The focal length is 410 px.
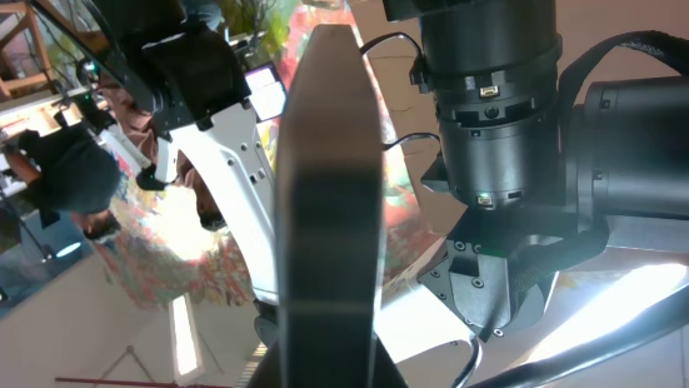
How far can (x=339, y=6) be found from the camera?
1.971 meters

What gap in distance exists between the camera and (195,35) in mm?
329

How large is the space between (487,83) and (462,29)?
0.97 inches

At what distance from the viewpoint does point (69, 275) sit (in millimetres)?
3560

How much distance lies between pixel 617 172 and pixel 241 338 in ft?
12.168

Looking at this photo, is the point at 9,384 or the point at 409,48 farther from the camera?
the point at 9,384

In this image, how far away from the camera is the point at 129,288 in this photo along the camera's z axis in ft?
13.032

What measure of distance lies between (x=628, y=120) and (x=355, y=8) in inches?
27.34

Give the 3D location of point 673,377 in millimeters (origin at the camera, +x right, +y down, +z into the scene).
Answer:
(1651, 921, 2086)

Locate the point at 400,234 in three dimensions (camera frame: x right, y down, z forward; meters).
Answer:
(0.351, 0.256, 2.579)

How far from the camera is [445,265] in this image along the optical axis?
231 millimetres

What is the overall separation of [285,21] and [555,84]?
210.8 centimetres

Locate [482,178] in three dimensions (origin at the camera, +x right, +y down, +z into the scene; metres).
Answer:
(0.066, -0.008, 0.200)

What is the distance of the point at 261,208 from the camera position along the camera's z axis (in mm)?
358

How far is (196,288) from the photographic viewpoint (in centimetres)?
359.7

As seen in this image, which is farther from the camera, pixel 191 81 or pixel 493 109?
pixel 191 81

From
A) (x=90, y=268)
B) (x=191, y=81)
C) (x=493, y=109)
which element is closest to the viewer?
(x=493, y=109)

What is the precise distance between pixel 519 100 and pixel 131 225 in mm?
3761

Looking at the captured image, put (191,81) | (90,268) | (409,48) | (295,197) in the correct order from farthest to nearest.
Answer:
1. (90,268)
2. (409,48)
3. (191,81)
4. (295,197)

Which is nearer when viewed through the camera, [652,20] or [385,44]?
[652,20]

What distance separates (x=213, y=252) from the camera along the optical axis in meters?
3.264

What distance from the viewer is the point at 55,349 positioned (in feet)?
11.144

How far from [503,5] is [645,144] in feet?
0.250
